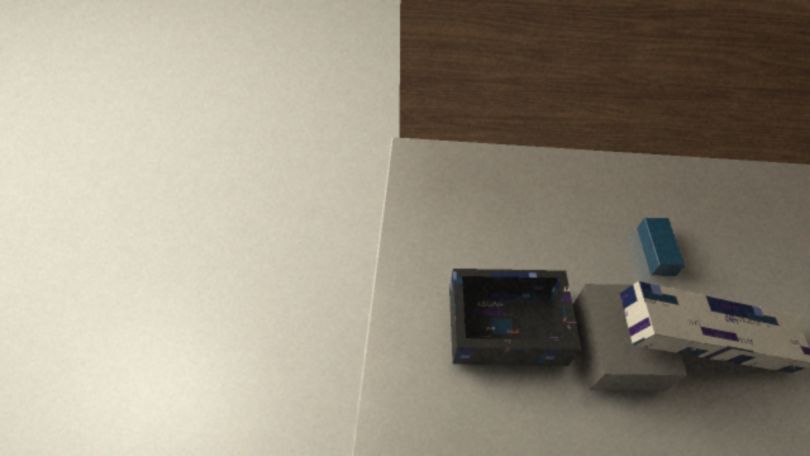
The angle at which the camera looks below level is 55 deg.
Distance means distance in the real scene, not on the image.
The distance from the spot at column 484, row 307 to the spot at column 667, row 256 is 20 centimeters.
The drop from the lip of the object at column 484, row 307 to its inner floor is 3 centimeters.
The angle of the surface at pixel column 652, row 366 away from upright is 90 deg.
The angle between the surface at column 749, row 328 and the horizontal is 19 deg.
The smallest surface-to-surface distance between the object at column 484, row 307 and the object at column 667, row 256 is 11 centimeters.
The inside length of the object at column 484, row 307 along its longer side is 9 centimeters.
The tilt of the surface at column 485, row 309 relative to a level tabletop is 0 deg.
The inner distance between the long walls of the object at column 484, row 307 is 6 centimeters.
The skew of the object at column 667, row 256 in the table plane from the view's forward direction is 0 deg.
